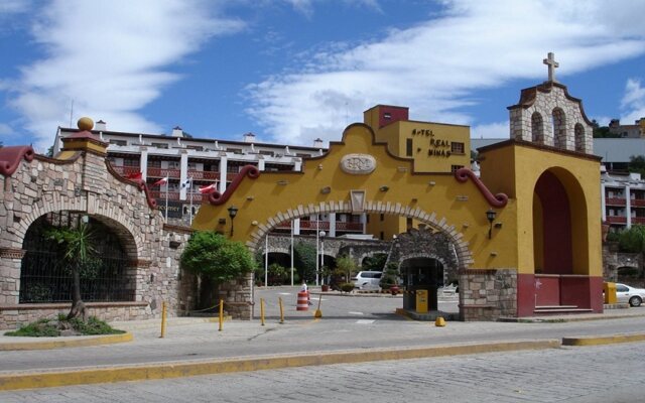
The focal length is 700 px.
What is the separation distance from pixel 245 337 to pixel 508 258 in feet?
36.4

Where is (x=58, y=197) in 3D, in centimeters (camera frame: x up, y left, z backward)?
(9, 710, -1878)

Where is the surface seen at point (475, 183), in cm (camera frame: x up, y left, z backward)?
(64, -553, -2525)

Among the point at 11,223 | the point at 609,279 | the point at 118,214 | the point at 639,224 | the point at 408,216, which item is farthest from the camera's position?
the point at 639,224

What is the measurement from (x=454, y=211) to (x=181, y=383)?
16.9 metres

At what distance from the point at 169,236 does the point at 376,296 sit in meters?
20.9

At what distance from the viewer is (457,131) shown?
74750 millimetres

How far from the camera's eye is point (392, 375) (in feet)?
35.8

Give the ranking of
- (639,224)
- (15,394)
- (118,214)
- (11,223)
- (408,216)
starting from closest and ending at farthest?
(15,394), (11,223), (118,214), (408,216), (639,224)

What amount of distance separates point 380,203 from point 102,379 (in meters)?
16.4

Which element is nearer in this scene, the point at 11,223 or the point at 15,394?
the point at 15,394

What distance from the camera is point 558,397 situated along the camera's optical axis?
9.04 m

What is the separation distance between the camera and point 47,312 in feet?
60.1

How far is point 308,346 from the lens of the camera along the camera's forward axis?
15352 millimetres

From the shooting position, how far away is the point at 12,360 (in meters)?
12.4

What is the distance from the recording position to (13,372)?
9.66 m

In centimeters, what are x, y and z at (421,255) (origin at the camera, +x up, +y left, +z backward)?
(-436, -802, -5634)

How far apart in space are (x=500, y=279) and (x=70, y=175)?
14913mm

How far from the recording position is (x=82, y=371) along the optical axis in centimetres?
981

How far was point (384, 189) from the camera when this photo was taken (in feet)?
82.5

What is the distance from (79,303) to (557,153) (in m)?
18.5

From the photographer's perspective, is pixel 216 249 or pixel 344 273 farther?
pixel 344 273

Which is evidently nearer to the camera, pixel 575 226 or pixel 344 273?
pixel 575 226
